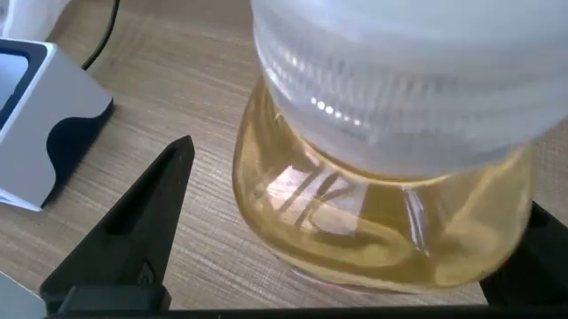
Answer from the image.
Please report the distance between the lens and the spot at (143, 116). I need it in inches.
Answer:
10.7 inches.
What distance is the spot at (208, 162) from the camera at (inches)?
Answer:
I'd say 9.5 inches.
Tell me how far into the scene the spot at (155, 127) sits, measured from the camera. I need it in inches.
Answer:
About 10.4 inches from the camera.
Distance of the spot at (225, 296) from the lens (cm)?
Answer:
Its depth is about 18.6 centimeters.
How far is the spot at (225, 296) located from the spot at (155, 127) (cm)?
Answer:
Best guess: 16.3 centimeters.
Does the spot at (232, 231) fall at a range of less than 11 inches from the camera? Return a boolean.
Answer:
True
